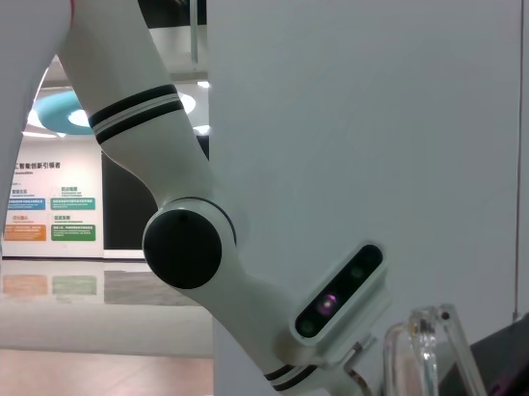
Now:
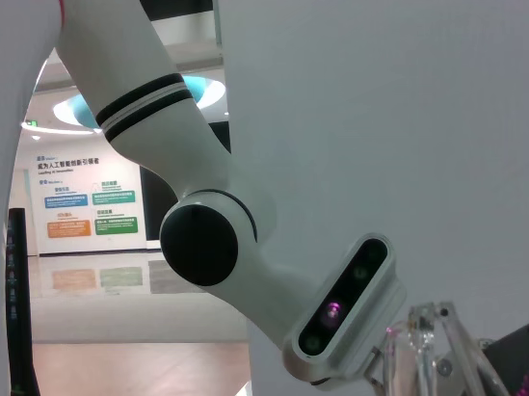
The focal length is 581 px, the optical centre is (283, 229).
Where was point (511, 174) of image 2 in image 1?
[474, 203]
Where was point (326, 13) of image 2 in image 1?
[310, 39]
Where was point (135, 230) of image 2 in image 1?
[92, 238]
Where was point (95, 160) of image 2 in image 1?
[57, 164]
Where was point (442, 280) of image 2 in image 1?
[405, 300]
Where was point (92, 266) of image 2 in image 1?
[44, 272]
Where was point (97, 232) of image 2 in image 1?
[53, 238]
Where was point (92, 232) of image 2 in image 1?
[48, 238]
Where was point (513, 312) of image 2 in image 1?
[470, 334]
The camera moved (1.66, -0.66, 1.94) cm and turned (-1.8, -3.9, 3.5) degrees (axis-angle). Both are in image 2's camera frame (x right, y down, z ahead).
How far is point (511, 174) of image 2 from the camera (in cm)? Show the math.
Same point in image 1: (474, 203)
Lens distortion: small
Without the rotation = (474, 203) rotated by (1.8, 3.9, -3.5) degrees = (517, 171)
Shift in x = 517 - 511 = 6 px, too small to triangulate
Depth by eye ≈ 65.7 cm
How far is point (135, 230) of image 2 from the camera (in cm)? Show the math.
Same point in image 1: (92, 238)
Lens distortion: small
Without the rotation = (92, 238) rotated by (1.8, 3.9, -3.5) degrees = (135, 230)
Shift in x = 135 - 135 = 0 px, too small to triangulate
Depth by eye ≈ 555.2 cm
